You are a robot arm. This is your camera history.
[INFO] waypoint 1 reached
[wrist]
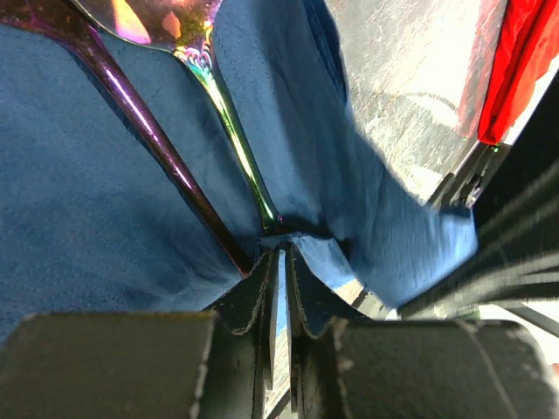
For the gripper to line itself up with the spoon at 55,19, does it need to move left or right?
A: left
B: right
A
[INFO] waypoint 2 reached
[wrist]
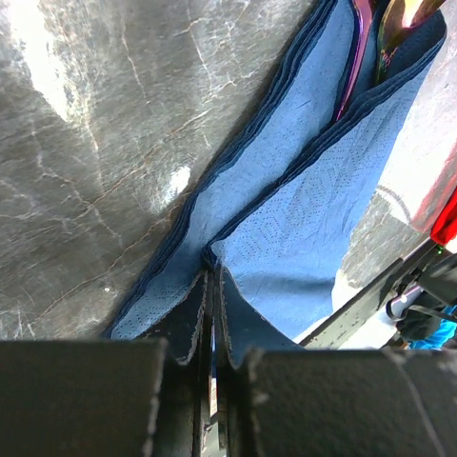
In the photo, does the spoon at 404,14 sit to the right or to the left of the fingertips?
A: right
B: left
A
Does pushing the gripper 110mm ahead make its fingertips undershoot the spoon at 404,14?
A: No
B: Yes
A
